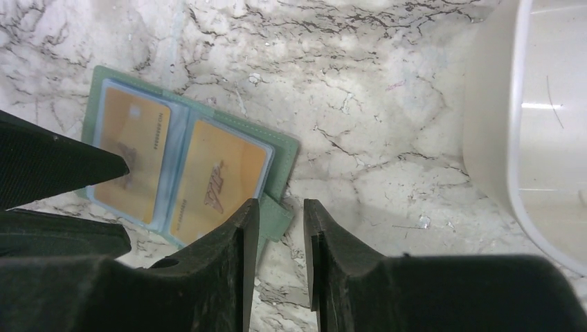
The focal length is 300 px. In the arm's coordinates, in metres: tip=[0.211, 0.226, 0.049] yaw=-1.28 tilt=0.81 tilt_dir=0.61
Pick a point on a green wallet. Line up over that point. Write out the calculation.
Green wallet: at (275, 214)
Going straight down, the gripper lands at: (303, 190)
Offset right in the image ≈ -0.017 m
Offset up in the image ≈ -0.016 m
Image right, in the arm's axes = (cos(yaw), sin(yaw)) = (cos(-1.28), sin(-1.28)) = (0.287, -0.958)
Image up, in the arm's axes = (-sin(yaw), cos(yaw)) = (0.958, 0.287)
Move = offset right × image right + offset up × image up = -0.017 × (0.287, -0.958) + (-0.016) × (0.958, 0.287) = (-0.020, 0.012) m
Goal = tip + move = (0.211, 0.226) + (-0.020, 0.012) = (0.191, 0.238) m
Length of the move = √((-0.020)² + 0.012²) = 0.023 m
Lined up before moving (within 0.02 m)? 0.023 ≥ 0.02, so no
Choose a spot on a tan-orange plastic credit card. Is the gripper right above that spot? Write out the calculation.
Tan-orange plastic credit card: at (135, 122)
Going straight down, the gripper lands at: (303, 190)
Offset right in the image ≈ -0.113 m
Offset up in the image ≈ 0.042 m
Image right, in the arm's axes = (cos(yaw), sin(yaw)) = (cos(-1.28), sin(-1.28)) = (0.287, -0.958)
Image up, in the arm's axes = (-sin(yaw), cos(yaw)) = (0.958, 0.287)
Move = offset right × image right + offset up × image up = -0.113 × (0.287, -0.958) + 0.042 × (0.958, 0.287) = (0.008, 0.120) m
Goal = tip + move = (0.211, 0.226) + (0.008, 0.120) = (0.219, 0.346) m
Length of the move = √(0.008² + 0.120²) = 0.120 m
Lined up (within 0.02 m)? 0.120 ≥ 0.02, so no
